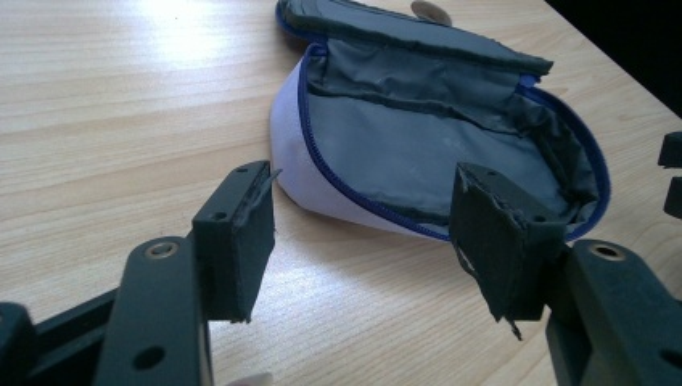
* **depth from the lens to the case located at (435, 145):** 243 mm.
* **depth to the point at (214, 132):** 202 mm.
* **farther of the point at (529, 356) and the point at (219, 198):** The point at (529, 356).
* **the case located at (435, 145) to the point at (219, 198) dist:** 190 mm.
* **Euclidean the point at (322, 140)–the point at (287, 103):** 31 mm.
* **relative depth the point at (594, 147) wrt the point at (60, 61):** 39 mm.
